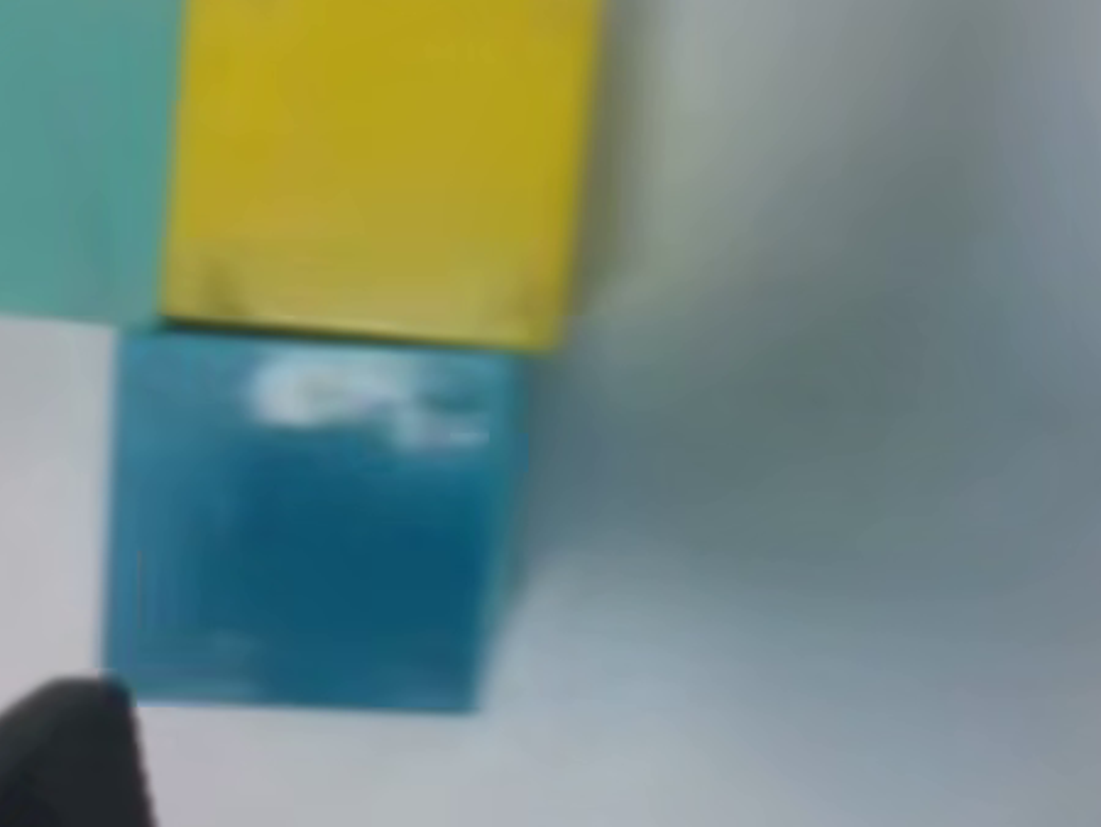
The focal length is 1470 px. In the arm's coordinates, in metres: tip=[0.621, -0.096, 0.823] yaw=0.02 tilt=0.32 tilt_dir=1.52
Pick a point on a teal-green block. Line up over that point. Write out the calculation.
Teal-green block: at (40, 11)
Going straight down, the gripper lands at: (703, 566)
Gap right in the image ~ -0.067 m
Gap up in the image ~ 0.063 m
Image right, in the arm's axes = (cos(yaw), sin(yaw)) = (cos(0.02), sin(0.02)) = (1.000, 0.020)
Image up, in the arm's axes = (-sin(yaw), cos(yaw)) = (-0.020, 1.000)
Move = gap right * image right + gap up * image up = -0.067 * (1.000, 0.020) + 0.063 * (-0.020, 1.000) = (-0.068, 0.062) m
Target = tip + move = (0.621, -0.096) + (-0.068, 0.062) = (0.553, -0.034) m
Length of the move = sqrt((-0.068)**2 + 0.062**2) = 0.092 m
Lined up to begin with (within 0.02 m)? 0.092 >= 0.02, so no
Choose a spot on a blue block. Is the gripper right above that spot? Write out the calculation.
Blue block: at (236, 478)
Going straight down, the gripper lands at: (703, 566)
Gap right in the image ~ -0.049 m
Gap up in the image ~ 0.017 m
Image right, in the arm's axes = (cos(yaw), sin(yaw)) = (cos(0.02), sin(0.02)) = (1.000, 0.020)
Image up, in the arm's axes = (-sin(yaw), cos(yaw)) = (-0.020, 1.000)
Move = gap right * image right + gap up * image up = -0.049 * (1.000, 0.020) + 0.017 * (-0.020, 1.000) = (-0.049, 0.016) m
Target = tip + move = (0.621, -0.096) + (-0.049, 0.016) = (0.572, -0.080) m
Length of the move = sqrt((-0.049)**2 + 0.016**2) = 0.052 m
Lined up (within 0.02 m)? 0.052 >= 0.02, so no
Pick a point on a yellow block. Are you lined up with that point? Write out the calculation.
Yellow block: at (382, 108)
Going straight down, the gripper lands at: (703, 566)
Gap right in the image ~ -0.034 m
Gap up in the image ~ 0.054 m
Image right, in the arm's axes = (cos(yaw), sin(yaw)) = (cos(0.02), sin(0.02)) = (1.000, 0.020)
Image up, in the arm's axes = (-sin(yaw), cos(yaw)) = (-0.020, 1.000)
Move = gap right * image right + gap up * image up = -0.034 * (1.000, 0.020) + 0.054 * (-0.020, 1.000) = (-0.035, 0.053) m
Target = tip + move = (0.621, -0.096) + (-0.035, 0.053) = (0.586, -0.043) m
Length of the move = sqrt((-0.035)**2 + 0.053**2) = 0.064 m
Lined up (within 0.02 m)? 0.064 >= 0.02, so no
